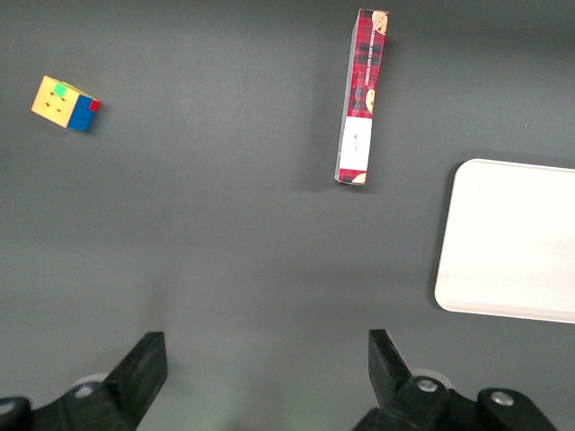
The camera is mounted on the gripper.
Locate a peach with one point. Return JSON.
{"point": null}
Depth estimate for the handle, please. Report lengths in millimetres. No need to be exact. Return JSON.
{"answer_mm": null}
Locate any box with one point. Return JSON.
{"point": [362, 94]}
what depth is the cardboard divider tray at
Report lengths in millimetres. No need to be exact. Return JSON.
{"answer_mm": null}
Find how much deeper the spot at (472, 395) is than the spot at (492, 402) in this image. Report lengths in millimetres. No need to be exact. Return JSON.
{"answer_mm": 537}
Where along the depth axis is the spot at (452, 259), counting from the camera, in millimetres? No need to be exact. Return JSON.
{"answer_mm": 597}
